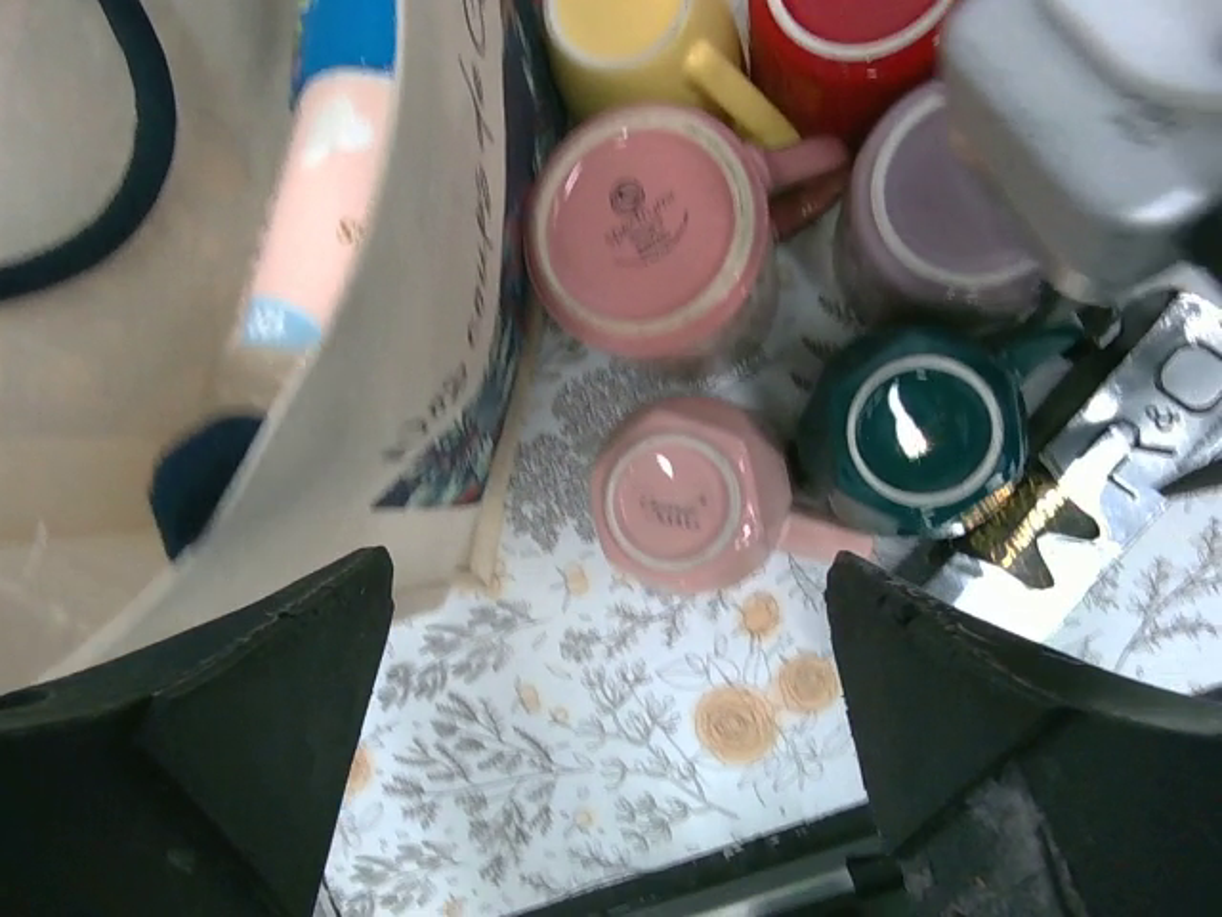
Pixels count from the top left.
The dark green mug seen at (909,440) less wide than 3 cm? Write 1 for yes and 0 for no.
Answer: 0
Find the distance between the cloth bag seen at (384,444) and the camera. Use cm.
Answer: About 19.6 cm.
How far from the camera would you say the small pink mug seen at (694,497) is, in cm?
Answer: About 25.4 cm.
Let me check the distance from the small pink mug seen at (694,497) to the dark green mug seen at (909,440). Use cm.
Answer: About 7.2 cm.
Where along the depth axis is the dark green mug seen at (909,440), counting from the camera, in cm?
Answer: About 23.5 cm.
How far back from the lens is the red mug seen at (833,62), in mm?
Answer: About 263 mm.
